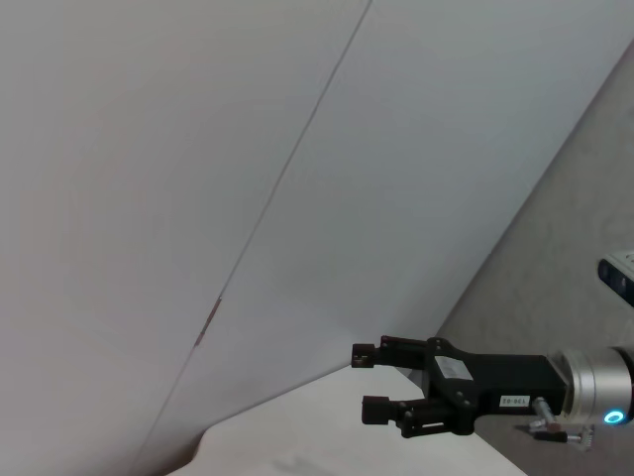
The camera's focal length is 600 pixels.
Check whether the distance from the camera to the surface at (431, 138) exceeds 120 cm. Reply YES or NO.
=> NO.
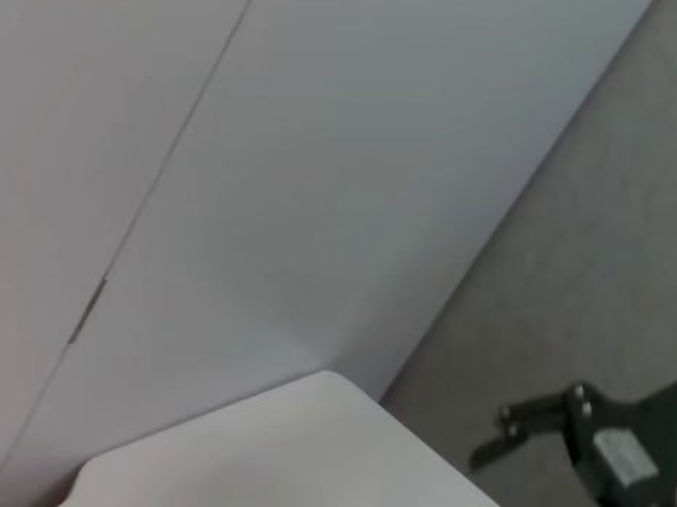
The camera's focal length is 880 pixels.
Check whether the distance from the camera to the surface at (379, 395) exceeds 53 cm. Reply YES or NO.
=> YES.
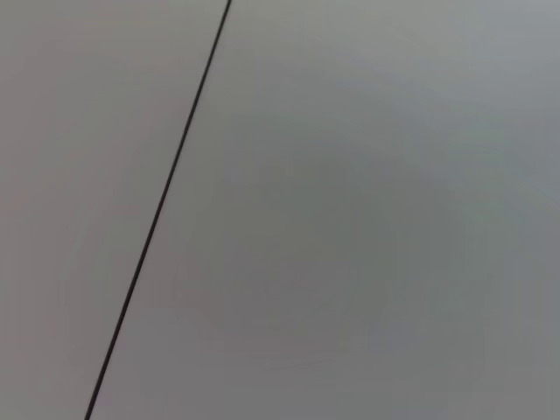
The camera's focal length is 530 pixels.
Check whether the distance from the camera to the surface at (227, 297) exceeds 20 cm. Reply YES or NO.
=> YES.
